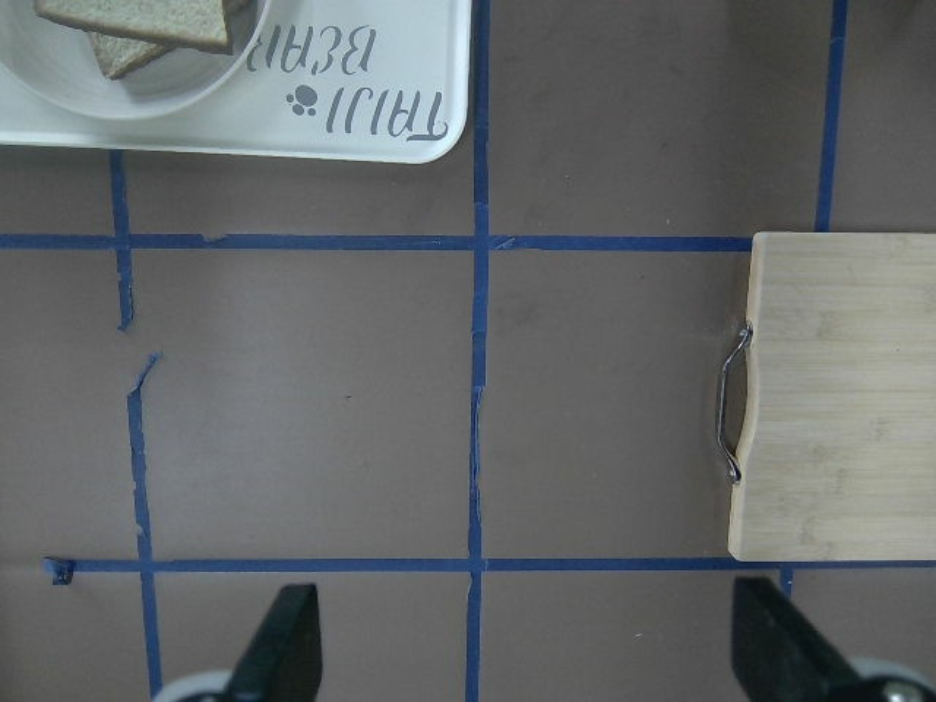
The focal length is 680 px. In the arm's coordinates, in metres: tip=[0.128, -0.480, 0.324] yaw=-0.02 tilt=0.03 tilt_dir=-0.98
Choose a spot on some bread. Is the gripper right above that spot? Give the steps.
Bread: pixel (173, 22)
Where the gripper would land: (482, 380)
Offset right in the picture ≈ -0.183 m
Offset up in the picture ≈ 0.228 m
Picture right, in the arm's axes = (cos(yaw), sin(yaw)) = (cos(-0.02), sin(-0.02)) = (1.000, -0.020)
Picture up, in the arm's axes = (-sin(yaw), cos(yaw)) = (0.020, 1.000)
Move = offset right · picture right + offset up · picture up = -0.183 · (1.000, -0.020) + 0.228 · (0.020, 1.000) = (-0.178, 0.232) m
New position = tip + move = (0.128, -0.480) + (-0.178, 0.232) = (-0.050, -0.248) m
Length of the move = √((-0.178)² + 0.232²) = 0.292 m
Lined up (within 0.02 m)? 0.292 ≥ 0.02, so no
